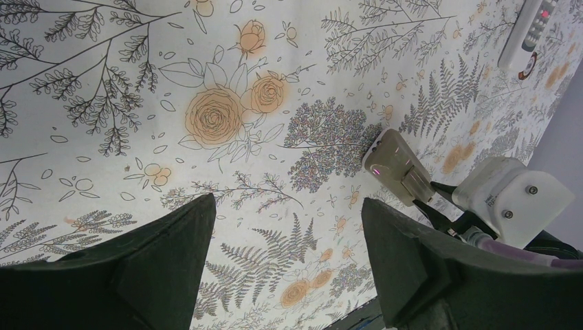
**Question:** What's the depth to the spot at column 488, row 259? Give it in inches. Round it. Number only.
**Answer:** 3

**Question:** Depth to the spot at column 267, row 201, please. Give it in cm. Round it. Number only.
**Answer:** 25

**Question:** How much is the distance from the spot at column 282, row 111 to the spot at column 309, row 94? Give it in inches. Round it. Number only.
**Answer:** 1

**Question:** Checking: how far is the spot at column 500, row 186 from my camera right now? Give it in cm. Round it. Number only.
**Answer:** 18

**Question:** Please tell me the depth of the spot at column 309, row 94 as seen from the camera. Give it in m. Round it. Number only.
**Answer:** 0.23

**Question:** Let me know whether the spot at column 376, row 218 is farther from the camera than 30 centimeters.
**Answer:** No.

